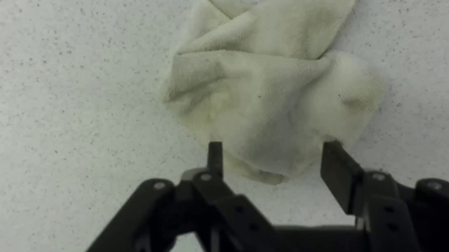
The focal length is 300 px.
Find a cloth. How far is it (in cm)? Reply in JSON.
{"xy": [267, 95], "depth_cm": 22.0}
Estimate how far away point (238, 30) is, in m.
0.215
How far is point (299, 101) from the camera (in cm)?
24.0
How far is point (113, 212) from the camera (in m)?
0.303
